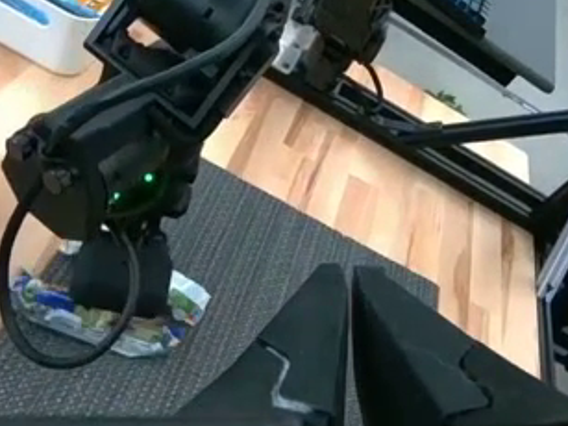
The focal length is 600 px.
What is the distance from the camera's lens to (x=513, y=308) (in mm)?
698

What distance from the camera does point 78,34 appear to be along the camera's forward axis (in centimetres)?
56.8

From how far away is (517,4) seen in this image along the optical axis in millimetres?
1102

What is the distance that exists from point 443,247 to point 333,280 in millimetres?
637

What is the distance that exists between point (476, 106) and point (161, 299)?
2258 millimetres

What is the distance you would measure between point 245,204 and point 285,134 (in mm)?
133

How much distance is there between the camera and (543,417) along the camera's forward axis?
56 millimetres

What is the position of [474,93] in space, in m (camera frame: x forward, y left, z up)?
(2.494, -0.805, 0.505)

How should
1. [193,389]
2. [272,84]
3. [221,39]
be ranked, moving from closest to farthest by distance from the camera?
[221,39] < [193,389] < [272,84]

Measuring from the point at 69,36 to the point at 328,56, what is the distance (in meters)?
0.304

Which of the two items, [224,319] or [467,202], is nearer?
[224,319]

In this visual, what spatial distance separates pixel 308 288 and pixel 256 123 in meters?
0.609

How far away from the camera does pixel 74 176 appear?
0.959 feet

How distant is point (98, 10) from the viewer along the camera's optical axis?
0.626m

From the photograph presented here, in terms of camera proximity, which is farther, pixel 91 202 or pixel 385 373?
pixel 91 202

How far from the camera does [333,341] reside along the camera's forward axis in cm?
7.5

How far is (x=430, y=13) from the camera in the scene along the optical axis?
0.953 meters

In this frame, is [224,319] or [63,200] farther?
[224,319]

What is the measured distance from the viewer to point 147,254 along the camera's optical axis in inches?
15.36

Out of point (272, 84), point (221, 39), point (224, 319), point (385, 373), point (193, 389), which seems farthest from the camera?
point (272, 84)

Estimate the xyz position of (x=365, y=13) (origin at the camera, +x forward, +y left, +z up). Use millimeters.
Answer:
(642, -89, 217)

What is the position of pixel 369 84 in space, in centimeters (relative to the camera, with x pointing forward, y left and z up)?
(81.5, -11.7, 17.7)

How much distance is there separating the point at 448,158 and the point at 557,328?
1.104ft
